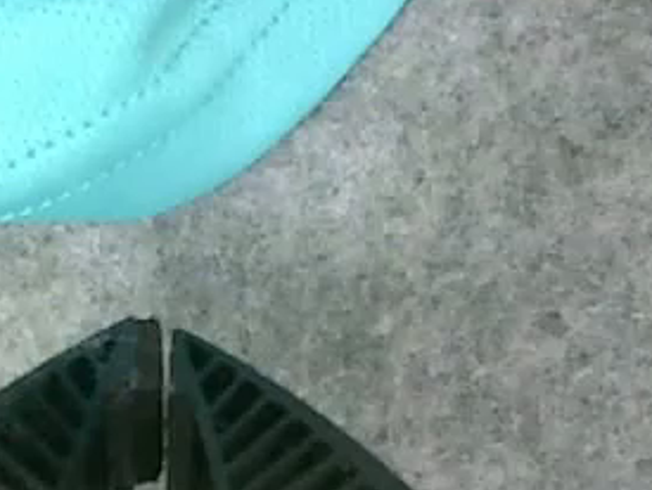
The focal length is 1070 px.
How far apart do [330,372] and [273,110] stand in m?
0.034

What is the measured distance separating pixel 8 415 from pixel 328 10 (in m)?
0.064

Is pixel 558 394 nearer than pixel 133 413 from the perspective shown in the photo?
No

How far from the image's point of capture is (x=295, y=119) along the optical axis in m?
0.136

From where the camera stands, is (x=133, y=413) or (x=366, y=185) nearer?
(x=133, y=413)

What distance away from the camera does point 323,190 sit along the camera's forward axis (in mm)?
138

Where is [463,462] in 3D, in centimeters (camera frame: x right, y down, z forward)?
(1.7, 2.8, 14.1)

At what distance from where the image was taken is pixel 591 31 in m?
0.143

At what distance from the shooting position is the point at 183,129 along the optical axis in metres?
0.129

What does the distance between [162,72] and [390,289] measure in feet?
0.134

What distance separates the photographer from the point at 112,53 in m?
0.119

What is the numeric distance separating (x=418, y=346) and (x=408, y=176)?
0.072 ft

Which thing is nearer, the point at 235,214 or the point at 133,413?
the point at 133,413

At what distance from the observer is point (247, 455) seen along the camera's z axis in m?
0.106

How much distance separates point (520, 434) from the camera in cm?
14.2

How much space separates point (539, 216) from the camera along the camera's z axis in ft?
0.466

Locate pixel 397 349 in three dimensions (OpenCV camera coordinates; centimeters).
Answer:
(0.9, 1.3, 14.0)

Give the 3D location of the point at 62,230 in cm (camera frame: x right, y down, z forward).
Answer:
(-3.3, -0.2, 13.4)

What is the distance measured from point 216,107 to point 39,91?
2.3cm

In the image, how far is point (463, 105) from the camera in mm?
141

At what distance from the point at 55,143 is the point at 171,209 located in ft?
0.068
